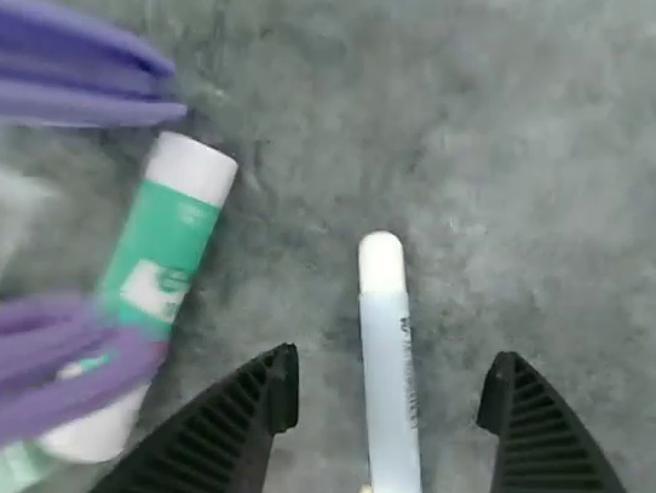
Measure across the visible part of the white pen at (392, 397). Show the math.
True span ≈ 1.3 cm
Edges: (365, 399), (415, 397)
Apparent span = √((415 - 365)² + (399 - 397)²) = 50 px
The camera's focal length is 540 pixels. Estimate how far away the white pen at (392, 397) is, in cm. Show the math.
Depth = focal length · true span / apparent span = 540 · 1.3 / 50 = 14.0 cm
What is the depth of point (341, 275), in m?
0.151
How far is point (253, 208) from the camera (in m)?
0.154
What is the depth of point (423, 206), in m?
0.151
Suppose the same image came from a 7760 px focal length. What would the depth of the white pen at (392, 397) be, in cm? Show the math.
Depth = focal length · true span / apparent span = 7760 · 1.3 / 50 = 201.8 cm
